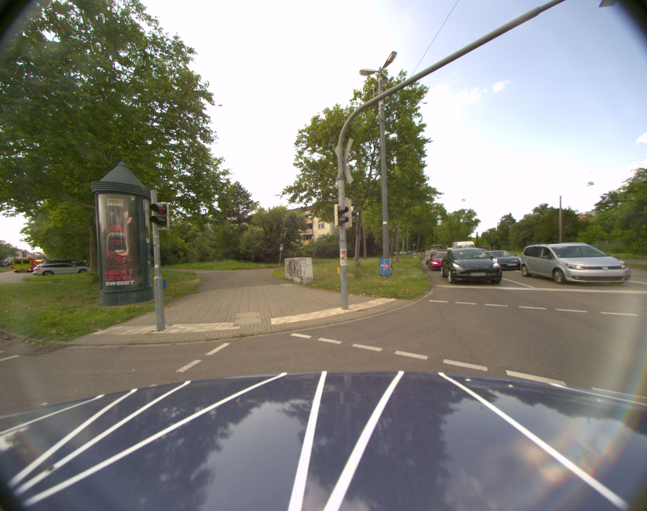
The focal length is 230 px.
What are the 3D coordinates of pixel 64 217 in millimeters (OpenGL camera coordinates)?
(-29041, 4504, -25299)

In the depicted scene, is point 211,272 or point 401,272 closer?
point 401,272

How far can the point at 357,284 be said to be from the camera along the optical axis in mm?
11283

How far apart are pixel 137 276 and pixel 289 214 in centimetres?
2559

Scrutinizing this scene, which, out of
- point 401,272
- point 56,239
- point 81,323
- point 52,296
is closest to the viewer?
point 81,323

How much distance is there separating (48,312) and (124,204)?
4266mm

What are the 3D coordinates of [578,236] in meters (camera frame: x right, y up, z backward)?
(49.95, 4.14, -44.70)

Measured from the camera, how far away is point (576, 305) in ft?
20.5

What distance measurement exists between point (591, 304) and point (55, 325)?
14250 mm

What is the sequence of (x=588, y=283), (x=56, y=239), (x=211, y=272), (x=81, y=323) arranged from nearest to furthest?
(x=81, y=323)
(x=588, y=283)
(x=211, y=272)
(x=56, y=239)

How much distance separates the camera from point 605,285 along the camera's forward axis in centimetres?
783

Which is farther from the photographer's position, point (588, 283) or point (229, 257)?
point (229, 257)

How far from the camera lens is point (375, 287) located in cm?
949

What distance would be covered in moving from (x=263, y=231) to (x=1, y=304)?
23645mm

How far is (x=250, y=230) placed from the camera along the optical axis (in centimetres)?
3311

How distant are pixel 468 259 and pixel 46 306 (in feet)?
59.0

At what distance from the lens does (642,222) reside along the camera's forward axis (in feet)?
70.8

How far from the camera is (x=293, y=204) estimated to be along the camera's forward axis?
15.9m

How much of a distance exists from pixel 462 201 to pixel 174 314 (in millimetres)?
33726

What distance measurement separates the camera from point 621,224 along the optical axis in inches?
918

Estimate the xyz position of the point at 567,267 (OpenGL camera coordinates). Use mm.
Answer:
(9232, -374, -8626)

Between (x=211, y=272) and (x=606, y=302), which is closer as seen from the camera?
(x=606, y=302)

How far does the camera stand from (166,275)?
2048 centimetres
